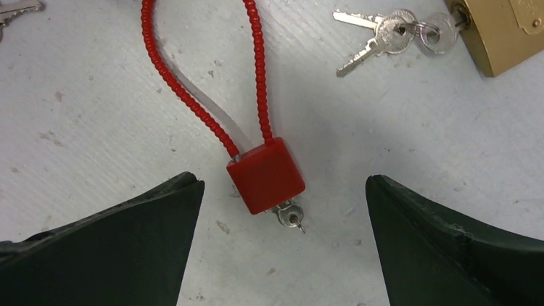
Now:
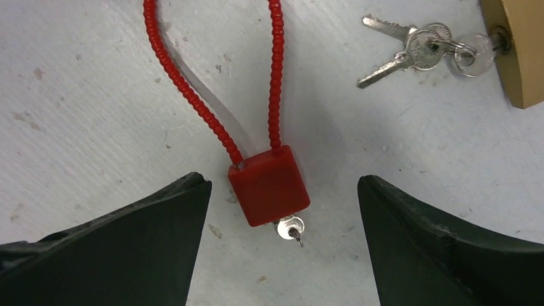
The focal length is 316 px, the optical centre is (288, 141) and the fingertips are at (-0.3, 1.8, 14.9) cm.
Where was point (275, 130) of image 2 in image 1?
[265, 122]
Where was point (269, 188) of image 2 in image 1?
[265, 176]
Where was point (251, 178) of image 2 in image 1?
[247, 169]
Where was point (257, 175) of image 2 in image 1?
[253, 165]
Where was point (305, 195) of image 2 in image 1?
[299, 181]
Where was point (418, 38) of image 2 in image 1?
[385, 24]
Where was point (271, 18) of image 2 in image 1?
[250, 22]
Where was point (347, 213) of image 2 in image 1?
[345, 198]
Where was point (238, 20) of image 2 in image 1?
[223, 29]
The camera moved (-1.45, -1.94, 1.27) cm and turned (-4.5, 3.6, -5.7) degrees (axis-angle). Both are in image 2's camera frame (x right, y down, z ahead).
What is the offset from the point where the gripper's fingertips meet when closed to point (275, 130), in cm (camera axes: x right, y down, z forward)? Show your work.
Same point in image 1: (265, 122)
Lens distortion: small
Without the rotation = (265, 122) rotated by (4.5, -3.6, 5.7) degrees = (248, 94)
Parallax in y = 94 - 130 = -36 px
Pixels from centre = 94 - 141 = -47 px
Depth = (focal length × move down - pixels from centre × move ahead) / parallax = (316 × (-1.94) - (-47) × 1.27) / (-36) = (-613.04 - (-59.69)) / (-36) = -553.35 / (-36) = 15.4 cm
Right of the camera = (x - centre x) × depth / focal length = (275 - 288) × 15.4 / 316 = -0.6 cm
Down from the camera = (y - centre y) × depth / focal length = (130 - 141) × 15.4 / 316 = -0.5 cm
Offset = (right, down, depth) - fingertips = (-0.6, -0.5, 15.4) - (-0.3, 1.8, 14.9) = (-0.3, -2.3, 0.5) cm
Would the fingertips close on that exact spot? no
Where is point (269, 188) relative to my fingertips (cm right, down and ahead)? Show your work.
Same point in image 1: (265, 176)
Lens distortion: small
Without the rotation = (265, 176) rotated by (4.5, -3.6, 5.7) degrees = (243, 148)
Parallax in y = 148 - 188 = -40 px
Pixels from centre = 148 - 141 = 7 px
Depth = (focal length × move down - pixels from centre × move ahead) / parallax = (316 × (-1.94) - 7 × 1.27) / (-40) = (-613.04 - 8.89) / (-40) = -621.93 / (-40) = 15.5 cm
Right of the camera = (x - centre x) × depth / focal length = (269 - 288) × 15.5 / 316 = -0.9 cm
Down from the camera = (y - centre y) × depth / focal length = (188 - 141) × 15.5 / 316 = 2.3 cm
Offset = (right, down, depth) - fingertips = (-0.9, 2.3, 15.5) - (-0.3, 1.8, 14.9) = (-0.6, 0.5, 0.6) cm
Would the fingertips close on that exact spot? yes
